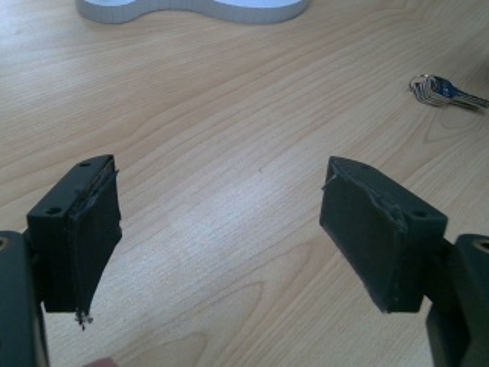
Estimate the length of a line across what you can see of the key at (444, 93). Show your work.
True size ≈ 6.5 cm
Edge pixels: (409, 83), (487, 106)
Size in pixels = sqrt((487 - 409)^2 + (106 - 83)^2) = 81 px
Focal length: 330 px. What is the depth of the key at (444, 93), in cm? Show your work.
Depth = focal length * true size / size in pixels = 330 * 6.5 / 81 = 26.5 cm
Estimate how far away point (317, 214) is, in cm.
20.1
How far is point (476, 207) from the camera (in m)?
0.22
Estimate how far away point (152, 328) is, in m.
0.15
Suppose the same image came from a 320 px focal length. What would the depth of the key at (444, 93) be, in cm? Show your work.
Depth = focal length * true size / size in pixels = 320 * 6.5 / 81 = 25.7 cm
